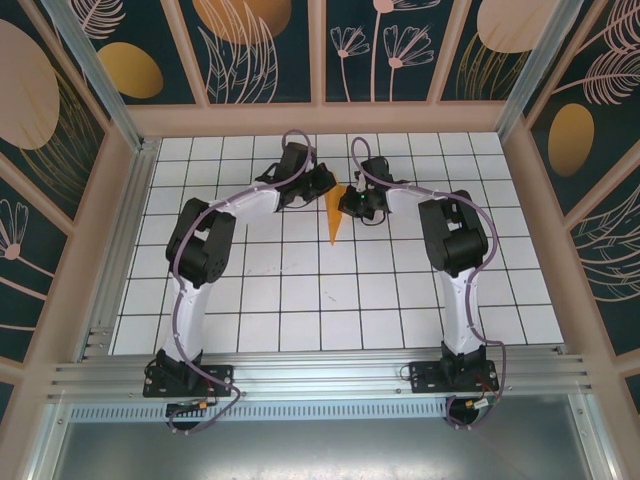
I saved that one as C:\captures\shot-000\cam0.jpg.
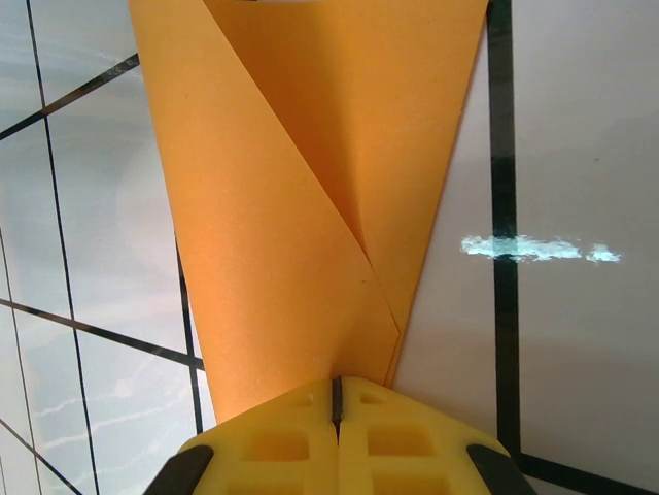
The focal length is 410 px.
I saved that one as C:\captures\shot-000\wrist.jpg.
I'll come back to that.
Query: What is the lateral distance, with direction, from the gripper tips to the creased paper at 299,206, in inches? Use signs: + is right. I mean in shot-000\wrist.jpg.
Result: -0.3
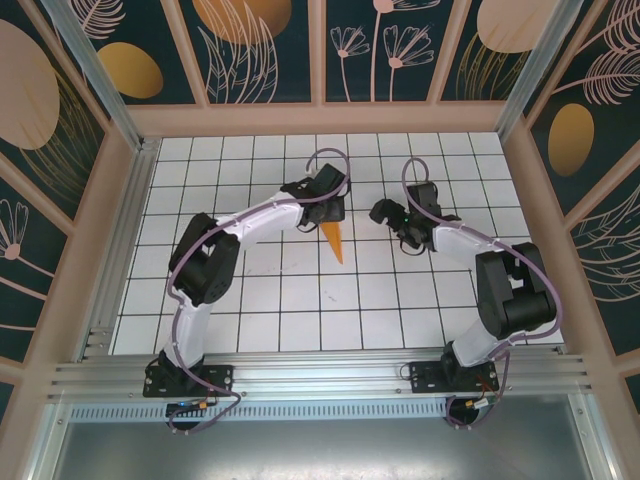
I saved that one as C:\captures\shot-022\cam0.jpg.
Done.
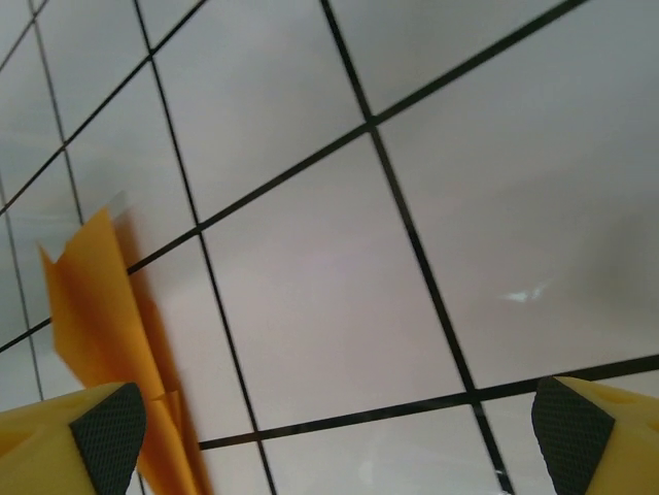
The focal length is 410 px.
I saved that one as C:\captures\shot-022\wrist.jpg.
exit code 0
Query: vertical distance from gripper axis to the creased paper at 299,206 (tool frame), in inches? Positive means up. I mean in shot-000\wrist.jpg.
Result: 1.7
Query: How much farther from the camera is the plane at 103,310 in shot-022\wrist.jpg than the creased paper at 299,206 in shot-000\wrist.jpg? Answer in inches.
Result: 5.8
